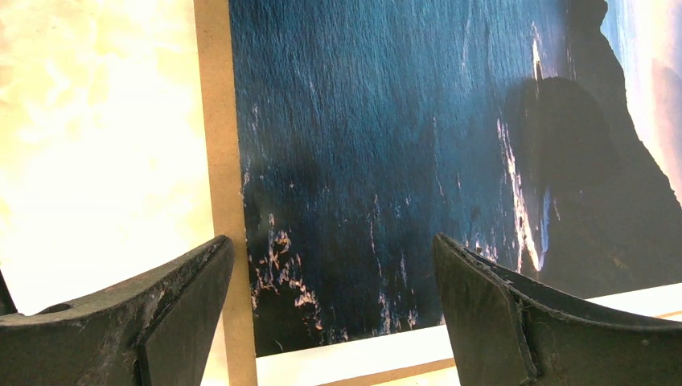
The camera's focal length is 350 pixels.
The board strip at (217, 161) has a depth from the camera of 155mm.
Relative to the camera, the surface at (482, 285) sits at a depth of 98mm.
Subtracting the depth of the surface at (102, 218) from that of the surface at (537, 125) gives 48mm.
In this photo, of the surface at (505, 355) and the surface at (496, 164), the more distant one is the surface at (496, 164).
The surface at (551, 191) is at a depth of 193mm.
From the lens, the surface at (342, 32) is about 172mm away.
